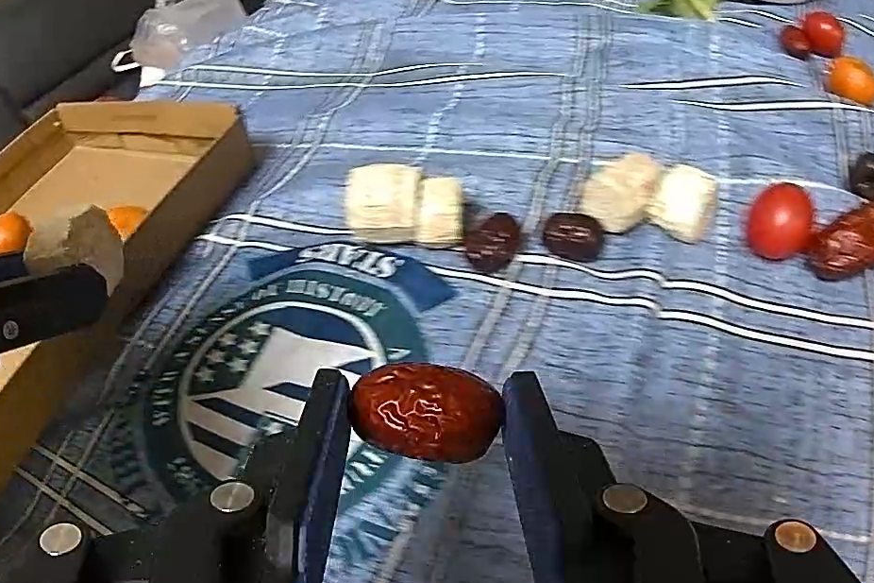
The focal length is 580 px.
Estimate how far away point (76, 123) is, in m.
0.38
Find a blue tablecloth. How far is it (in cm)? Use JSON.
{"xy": [713, 435], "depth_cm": 16.1}
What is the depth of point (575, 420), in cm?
17.8
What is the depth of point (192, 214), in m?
0.29
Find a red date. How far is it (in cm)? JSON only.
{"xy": [427, 413], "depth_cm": 11.3}
